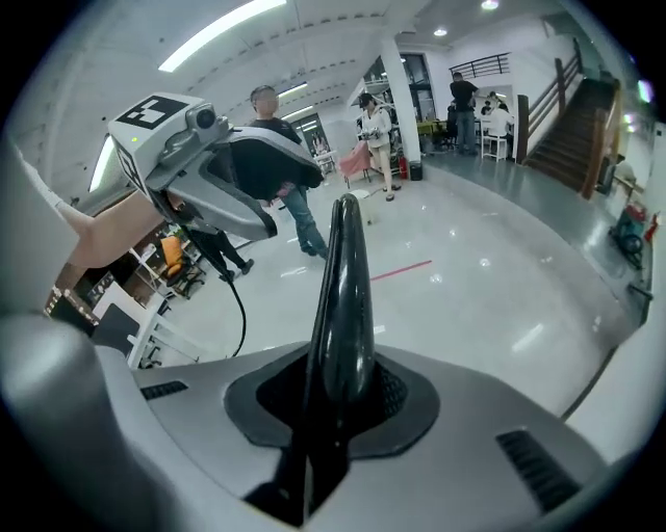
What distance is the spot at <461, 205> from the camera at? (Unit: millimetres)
1638 mm
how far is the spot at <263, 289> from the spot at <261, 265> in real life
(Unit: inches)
19.7 in
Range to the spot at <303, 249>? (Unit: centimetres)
181.6 cm
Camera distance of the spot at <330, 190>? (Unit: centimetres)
341.5 cm
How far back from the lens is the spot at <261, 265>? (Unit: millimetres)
2012 mm
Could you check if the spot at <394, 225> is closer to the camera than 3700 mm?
yes
